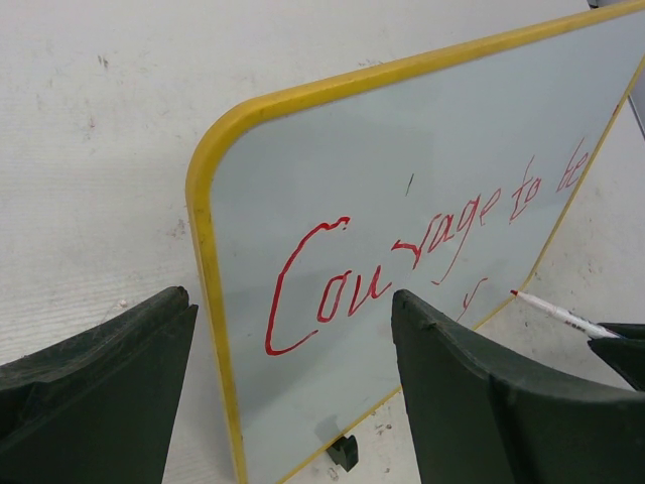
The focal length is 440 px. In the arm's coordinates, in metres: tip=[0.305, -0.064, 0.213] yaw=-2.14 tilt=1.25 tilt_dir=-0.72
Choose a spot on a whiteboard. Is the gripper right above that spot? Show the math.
Whiteboard: pixel (385, 178)
Where the gripper would land: (257, 313)
Gap right in the picture: about 0.043 m
Gap up in the picture: about 0.055 m
Picture right, in the arm's axes = (cos(yaw), sin(yaw)) = (cos(-2.14), sin(-2.14)) = (-0.539, -0.842)
Picture up, in the arm's axes = (-sin(yaw), cos(yaw)) = (0.842, -0.539)
Move = gap right * picture right + gap up * picture up = 0.043 * (-0.539, -0.842) + 0.055 * (0.842, -0.539) = (0.023, -0.066) m
Target = tip + move = (0.305, -0.064) + (0.023, -0.066) = (0.328, -0.130) m
Length of the move = sqrt(0.023^2 + (-0.066)^2) = 0.070 m
Lined up (within 0.02 m)? 0.070 >= 0.02, so no
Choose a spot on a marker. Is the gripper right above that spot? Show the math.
Marker: pixel (596, 332)
Where the gripper would land: (257, 313)
Gap right in the picture: about 0.277 m
Gap up in the picture: about 0.014 m (as if seen from straight overhead; perspective puts the point's pixel below the landing spot)
Picture right, in the arm's axes = (cos(yaw), sin(yaw)) = (cos(-2.14), sin(-2.14)) = (-0.539, -0.842)
Picture up, in the arm's axes = (-sin(yaw), cos(yaw)) = (0.842, -0.539)
Move = gap right * picture right + gap up * picture up = 0.277 * (-0.539, -0.842) + 0.014 * (0.842, -0.539) = (-0.138, -0.241) m
Target = tip + move = (0.305, -0.064) + (-0.138, -0.241) = (0.167, -0.305) m
Length of the move = sqrt((-0.138)^2 + (-0.241)^2) = 0.278 m
Lined up (within 0.02 m)? 0.278 >= 0.02, so no
